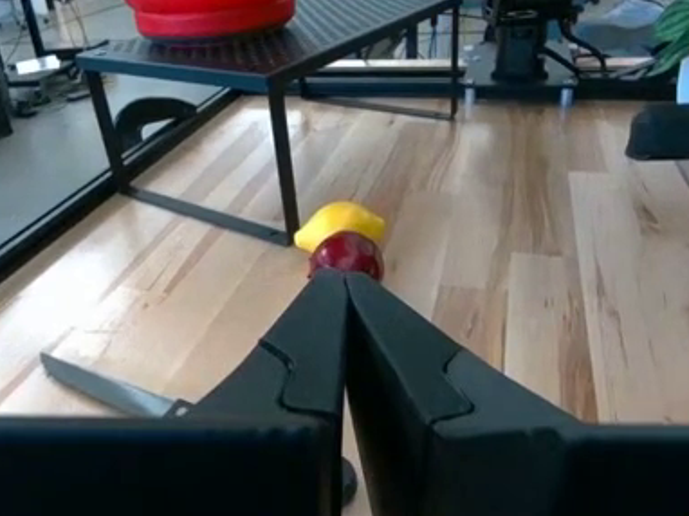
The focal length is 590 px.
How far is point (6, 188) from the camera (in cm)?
280.4
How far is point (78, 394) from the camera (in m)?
0.333
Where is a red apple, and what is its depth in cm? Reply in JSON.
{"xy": [349, 253], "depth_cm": 37.1}
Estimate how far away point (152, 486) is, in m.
0.035
